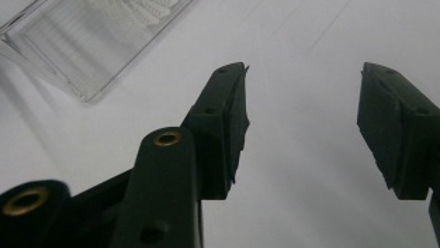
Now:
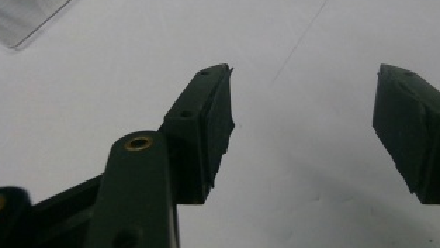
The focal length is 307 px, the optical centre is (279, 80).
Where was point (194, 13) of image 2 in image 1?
[318, 105]
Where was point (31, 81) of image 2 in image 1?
[112, 161]
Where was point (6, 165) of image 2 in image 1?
out of view
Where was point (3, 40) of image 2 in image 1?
[76, 85]
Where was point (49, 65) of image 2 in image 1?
[132, 142]
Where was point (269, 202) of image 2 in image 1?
out of view
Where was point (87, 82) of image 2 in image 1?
hidden
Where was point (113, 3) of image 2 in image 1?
[204, 59]
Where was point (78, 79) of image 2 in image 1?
hidden
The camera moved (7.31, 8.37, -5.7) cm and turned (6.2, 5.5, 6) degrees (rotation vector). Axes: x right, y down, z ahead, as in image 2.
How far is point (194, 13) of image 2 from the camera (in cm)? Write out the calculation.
In image 1: (318, 105)
Lens distortion: small
Corrected for the turn = (318, 105) rotated by (-6.2, -5.5, -6) degrees = (293, 136)
Parallax in y = 136 - 13 = 123 px
Pixels from centre = 136 - 80 = 56 px
Depth = (focal length * move down - pixels from centre * move ahead) / parallax = (307 * 8.37 - 56 * (-5.7)) / 123 = (2569.59 - (-319.2)) / 123 = 2888.79 / 123 = 23.5 cm
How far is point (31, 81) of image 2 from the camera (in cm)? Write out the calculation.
In image 1: (112, 161)
Lens distortion: small
Corrected for the turn = (112, 161) rotated by (-6.2, -5.5, -6) degrees = (76, 225)
Parallax in y = 225 - 81 = 144 px
Pixels from centre = 225 - 80 = 145 px
Depth = (focal length * move down - pixels from centre * move ahead) / parallax = (307 * 8.37 - 145 * (-5.7)) / 144 = (2569.59 - (-826.5)) / 144 = 3396.09 / 144 = 23.6 cm
